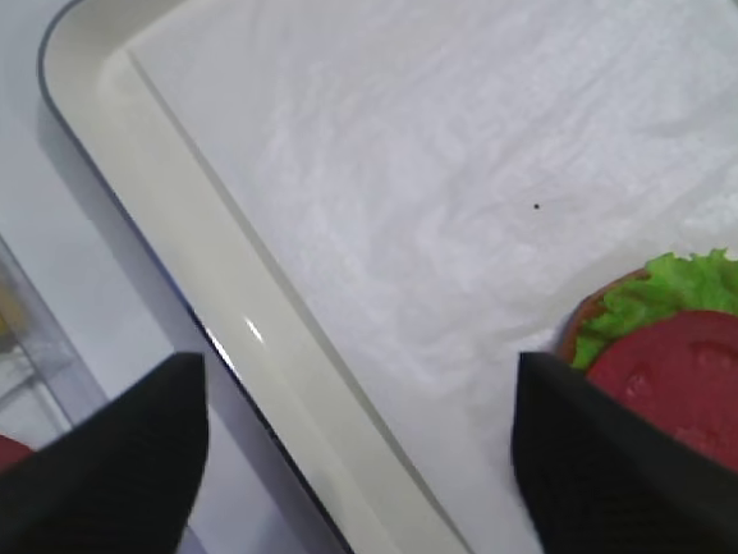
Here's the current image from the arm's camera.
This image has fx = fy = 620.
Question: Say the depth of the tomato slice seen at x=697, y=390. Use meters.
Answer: 0.209

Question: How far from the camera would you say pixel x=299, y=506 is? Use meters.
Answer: 0.246

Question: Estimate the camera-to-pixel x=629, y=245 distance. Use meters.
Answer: 0.239

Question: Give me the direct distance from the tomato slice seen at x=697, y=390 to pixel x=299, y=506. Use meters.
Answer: 0.148

